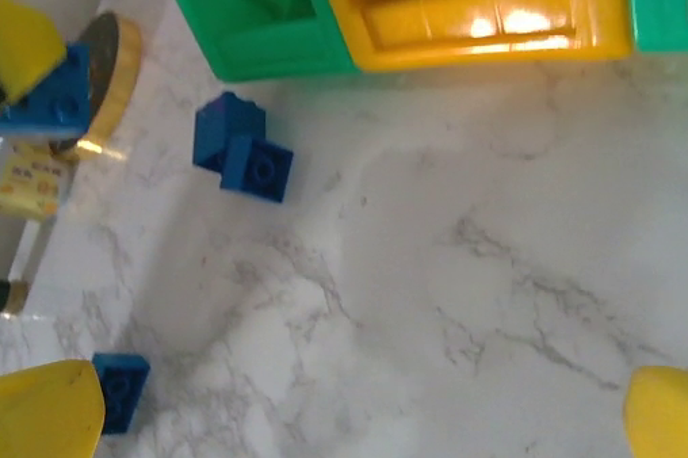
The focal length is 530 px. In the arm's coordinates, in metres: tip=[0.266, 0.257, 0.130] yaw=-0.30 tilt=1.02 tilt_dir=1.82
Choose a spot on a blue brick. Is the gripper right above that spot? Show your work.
Blue brick: at (54, 110)
Where the gripper would land: (595, 397)
Offset right in the picture ≈ -0.119 m
Offset up in the picture ≈ 0.092 m
Picture right, in the arm's axes = (cos(yaw), sin(yaw)) = (cos(-0.30), sin(-0.30)) = (0.955, -0.296)
Picture up, in the arm's axes = (-sin(yaw), cos(yaw)) = (0.296, 0.955)
Move = offset right * picture right + offset up * picture up = -0.119 * (0.955, -0.296) + 0.092 * (0.296, 0.955) = (-0.086, 0.123) m
Target = tip + move = (0.266, 0.257) + (-0.086, 0.123) = (0.180, 0.380) m
Length of the move = sqrt((-0.086)^2 + 0.123^2) = 0.150 m
Lined up (within 0.02 m)? 0.150 >= 0.02, so no
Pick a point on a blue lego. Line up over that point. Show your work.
Blue lego: at (123, 371)
Where the gripper would land: (595, 397)
Offset right in the picture ≈ -0.287 m
Offset up in the picture ≈ 0.016 m
Picture right, in the arm's axes = (cos(yaw), sin(yaw)) = (cos(-0.30), sin(-0.30)) = (0.955, -0.296)
Picture up, in the arm's axes = (-sin(yaw), cos(yaw)) = (0.296, 0.955)
Move = offset right * picture right + offset up * picture up = -0.287 * (0.955, -0.296) + 0.016 * (0.296, 0.955) = (-0.269, 0.100) m
Target = tip + move = (0.266, 0.257) + (-0.269, 0.100) = (-0.003, 0.357) m
Length of the move = sqrt((-0.269)^2 + 0.100^2) = 0.287 m
Lined up before the move (within 0.02 m)? 0.287 >= 0.02, so no
